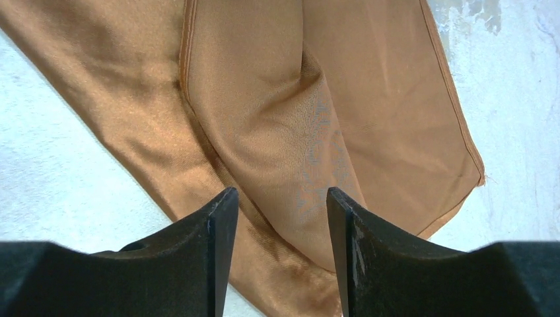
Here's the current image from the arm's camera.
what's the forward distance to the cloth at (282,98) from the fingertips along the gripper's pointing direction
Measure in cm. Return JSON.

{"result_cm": 6.8}

